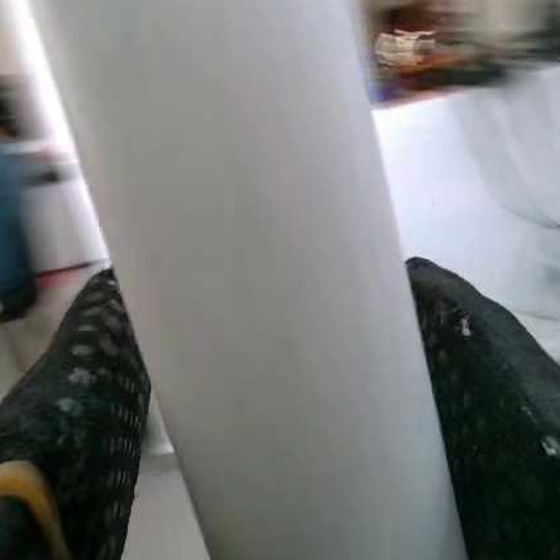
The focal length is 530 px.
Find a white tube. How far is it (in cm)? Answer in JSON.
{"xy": [250, 262], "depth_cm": 5.6}
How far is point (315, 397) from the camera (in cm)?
5.7
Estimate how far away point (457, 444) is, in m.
0.07
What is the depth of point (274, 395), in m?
0.06
